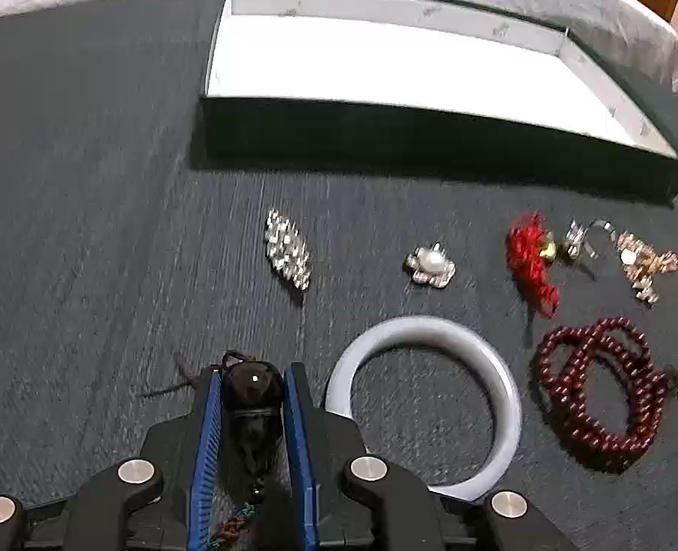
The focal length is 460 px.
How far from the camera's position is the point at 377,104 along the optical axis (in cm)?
20.1

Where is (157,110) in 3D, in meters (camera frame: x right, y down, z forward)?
(-0.104, -0.098, 0.243)

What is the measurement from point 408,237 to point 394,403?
7.9 cm

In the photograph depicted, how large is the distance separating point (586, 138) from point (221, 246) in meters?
0.205

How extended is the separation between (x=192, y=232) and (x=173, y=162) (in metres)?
0.051

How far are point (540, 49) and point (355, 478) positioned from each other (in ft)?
1.490

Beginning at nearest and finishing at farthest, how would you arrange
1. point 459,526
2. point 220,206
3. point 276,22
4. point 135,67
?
point 459,526
point 220,206
point 135,67
point 276,22

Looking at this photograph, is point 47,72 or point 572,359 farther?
point 47,72

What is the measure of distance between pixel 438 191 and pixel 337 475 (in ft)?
0.577

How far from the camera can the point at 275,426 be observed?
11.0cm

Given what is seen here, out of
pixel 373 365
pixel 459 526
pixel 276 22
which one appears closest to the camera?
pixel 459 526

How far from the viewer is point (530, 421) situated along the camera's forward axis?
0.156 m

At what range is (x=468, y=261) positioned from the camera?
0.200 m

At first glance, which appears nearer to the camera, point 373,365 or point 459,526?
point 459,526

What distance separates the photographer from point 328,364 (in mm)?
159

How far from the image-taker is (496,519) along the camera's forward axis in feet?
0.213

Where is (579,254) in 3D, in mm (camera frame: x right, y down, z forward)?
(126, -10, 215)

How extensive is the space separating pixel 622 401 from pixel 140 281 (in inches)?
8.22

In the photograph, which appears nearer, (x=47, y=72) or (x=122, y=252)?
(x=122, y=252)

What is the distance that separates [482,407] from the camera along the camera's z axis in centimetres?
15.7

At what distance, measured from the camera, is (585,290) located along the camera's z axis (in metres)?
0.203

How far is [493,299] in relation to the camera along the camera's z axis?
18.9cm

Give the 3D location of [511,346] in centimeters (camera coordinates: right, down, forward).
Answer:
(7.1, 2.8, 17.6)
